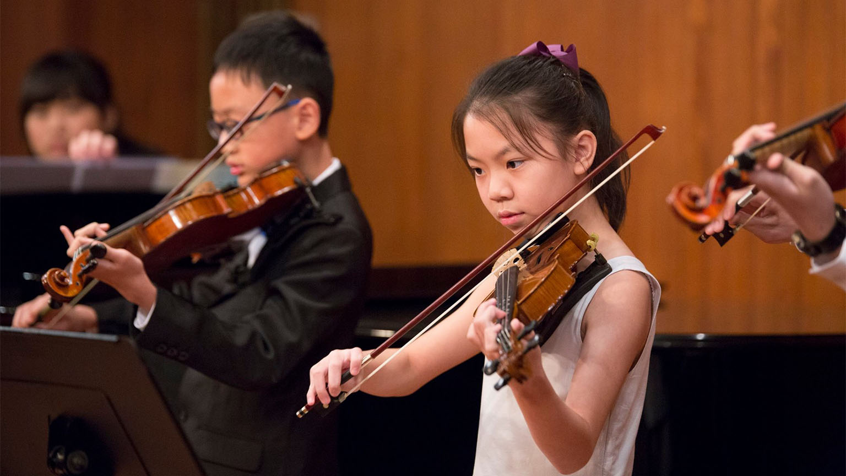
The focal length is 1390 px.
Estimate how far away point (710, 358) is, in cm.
188.5
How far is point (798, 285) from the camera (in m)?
2.61
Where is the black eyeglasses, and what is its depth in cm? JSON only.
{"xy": [232, 124], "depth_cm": 192.4}
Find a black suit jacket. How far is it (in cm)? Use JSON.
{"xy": [266, 339], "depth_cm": 178.8}
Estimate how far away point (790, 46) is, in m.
2.62
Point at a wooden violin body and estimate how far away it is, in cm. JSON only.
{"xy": [186, 227], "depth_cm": 180.9}
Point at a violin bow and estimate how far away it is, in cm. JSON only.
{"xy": [487, 261], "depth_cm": 146.1}
